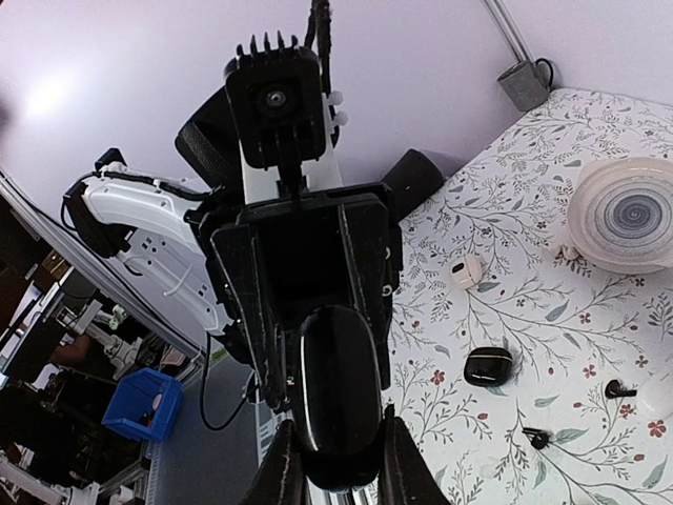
Q: point [527, 101] further from lens than point [525, 448]
Yes or no?
A: Yes
Q: Estimate how far point [257, 86] lies from the striped plate seen at [620, 216] in the physical scene.
A: About 17.2 in apart.
Q: What depth does the camera see the striped plate seen at [620, 216] at?
A: It's about 13.5 in away.
Q: I'd like to know the distance between the case seen at [339, 400] and point [525, 448].
A: That's roughly 11.9 in.
Q: For this image, determine the depth of the case seen at [339, 400].
A: Looks like 3.1 in.
Q: the depth at point [376, 72]?
A: Estimated at 24.9 in.
Q: Could you work out the distance between point [376, 72] and point [197, 188]?
A: Estimated: 18.4 in.
Q: Looking at this photo, would you say point [257, 86] is nearer to the camera than point [197, 188]? Yes or no?
A: Yes
